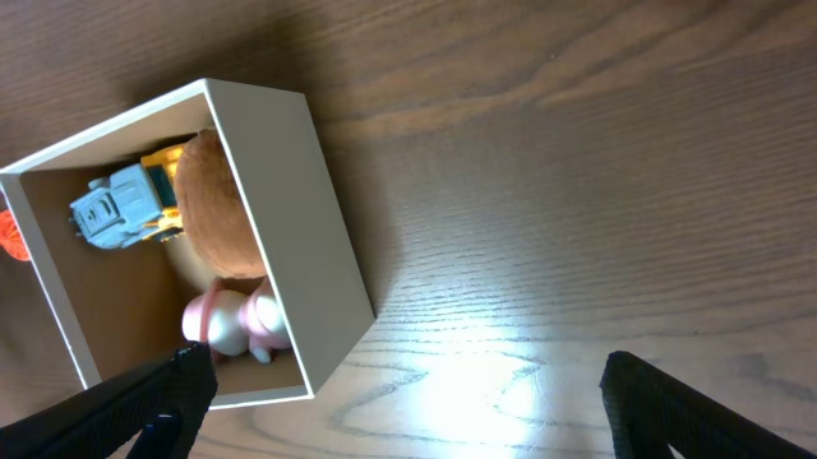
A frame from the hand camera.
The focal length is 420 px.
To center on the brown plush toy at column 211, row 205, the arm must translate left.
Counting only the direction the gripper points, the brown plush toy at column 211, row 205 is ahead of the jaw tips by 16.1 centimeters.
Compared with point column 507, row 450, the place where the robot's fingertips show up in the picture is higher.
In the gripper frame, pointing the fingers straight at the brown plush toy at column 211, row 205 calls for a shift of 11.9 centimeters to the left and 2.1 centimeters down.
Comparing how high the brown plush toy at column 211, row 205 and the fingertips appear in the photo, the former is higher.
